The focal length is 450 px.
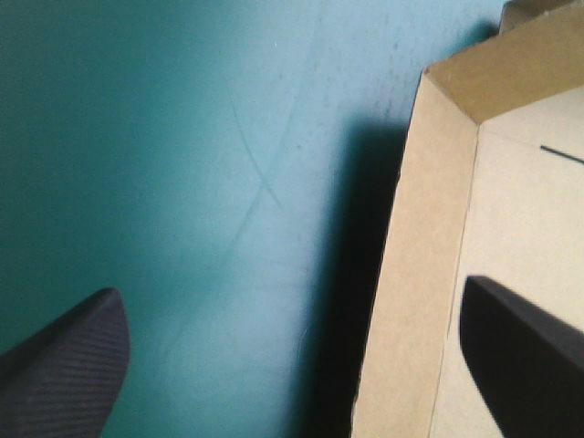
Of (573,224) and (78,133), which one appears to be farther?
(573,224)

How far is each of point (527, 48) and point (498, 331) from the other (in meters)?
0.224

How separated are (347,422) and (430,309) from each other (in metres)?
0.092

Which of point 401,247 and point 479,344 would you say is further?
point 401,247

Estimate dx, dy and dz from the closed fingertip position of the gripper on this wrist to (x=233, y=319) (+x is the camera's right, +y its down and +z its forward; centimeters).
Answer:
(-3.6, 4.5, 15.9)

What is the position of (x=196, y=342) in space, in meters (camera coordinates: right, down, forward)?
(-0.055, 0.087, 0.271)

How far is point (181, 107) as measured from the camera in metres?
0.284

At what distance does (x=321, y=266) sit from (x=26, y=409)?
233 millimetres

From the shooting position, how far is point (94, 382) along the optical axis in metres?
0.101

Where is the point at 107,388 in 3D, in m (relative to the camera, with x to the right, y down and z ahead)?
(-0.042, 0.045, 0.107)

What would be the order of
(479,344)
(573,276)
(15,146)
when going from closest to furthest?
(479,344) → (15,146) → (573,276)

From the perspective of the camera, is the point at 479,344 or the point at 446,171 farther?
the point at 446,171

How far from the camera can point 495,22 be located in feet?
1.204

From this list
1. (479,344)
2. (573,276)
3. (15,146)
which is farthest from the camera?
(573,276)

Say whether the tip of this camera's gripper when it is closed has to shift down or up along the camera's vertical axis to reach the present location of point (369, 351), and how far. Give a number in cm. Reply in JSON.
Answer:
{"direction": "down", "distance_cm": 5.5}

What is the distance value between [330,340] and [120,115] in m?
0.194

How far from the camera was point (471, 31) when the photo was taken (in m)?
0.359

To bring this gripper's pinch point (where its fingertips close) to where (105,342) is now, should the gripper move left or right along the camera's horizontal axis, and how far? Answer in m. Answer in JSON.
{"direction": "left", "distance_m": 0.044}

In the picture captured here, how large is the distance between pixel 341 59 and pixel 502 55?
0.103 m

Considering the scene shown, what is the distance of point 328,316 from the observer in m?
0.298

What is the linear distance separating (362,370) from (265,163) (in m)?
0.138

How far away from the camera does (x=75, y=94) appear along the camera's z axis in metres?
0.266

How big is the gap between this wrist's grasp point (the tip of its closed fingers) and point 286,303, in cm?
17.4

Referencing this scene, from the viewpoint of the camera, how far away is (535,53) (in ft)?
0.888

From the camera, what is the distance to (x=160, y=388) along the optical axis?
0.262m

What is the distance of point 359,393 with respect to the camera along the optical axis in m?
0.248

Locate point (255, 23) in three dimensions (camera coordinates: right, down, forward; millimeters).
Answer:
(-22, -117, 305)
